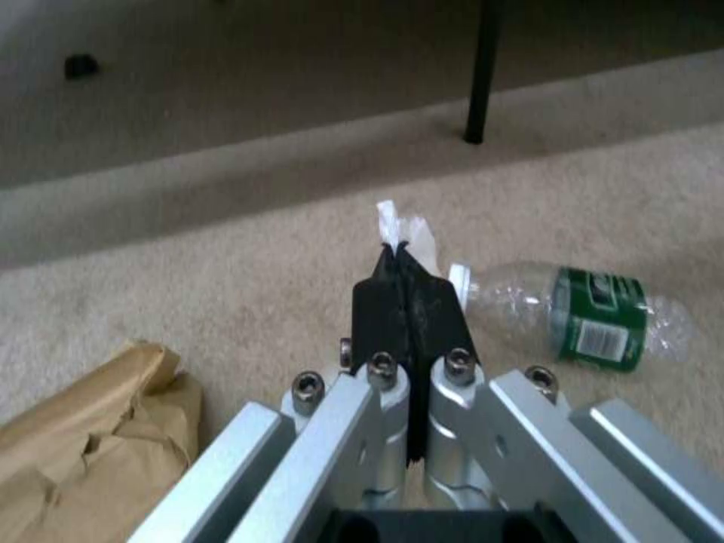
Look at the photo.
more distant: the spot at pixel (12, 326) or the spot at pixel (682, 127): The spot at pixel (682, 127)
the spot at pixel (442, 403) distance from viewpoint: 3.5 inches
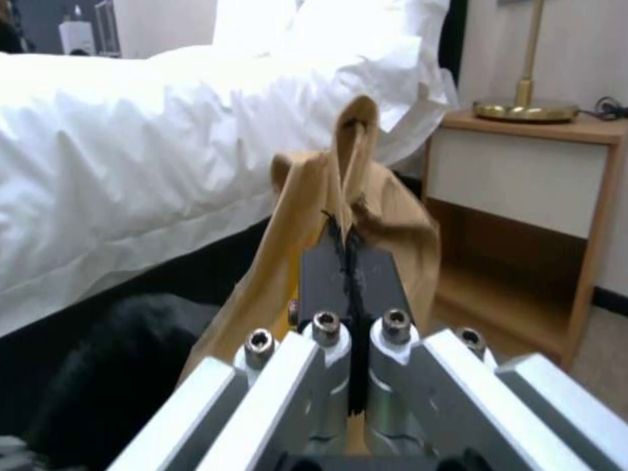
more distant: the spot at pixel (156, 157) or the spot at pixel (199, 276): The spot at pixel (199, 276)
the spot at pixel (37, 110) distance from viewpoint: 15.1 inches
